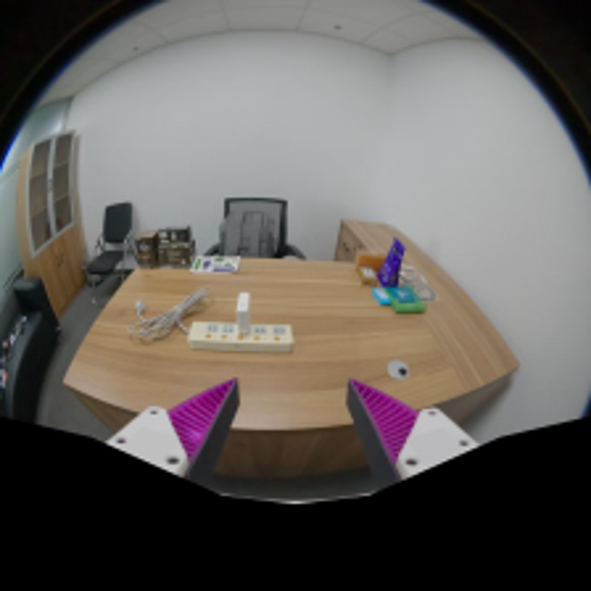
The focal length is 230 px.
At which pixel can you see a white charger, and how far away, in centimeters? 244,304, 53.2 centimetres
Estimate the camera's range to the wooden table located at 317,370. roughly 53.5 centimetres
How far is point 476,249 from me, looking through this camera? roughly 91.5 centimetres
Of the two, the white power strip and point 135,154, which is closest to the camera? the white power strip
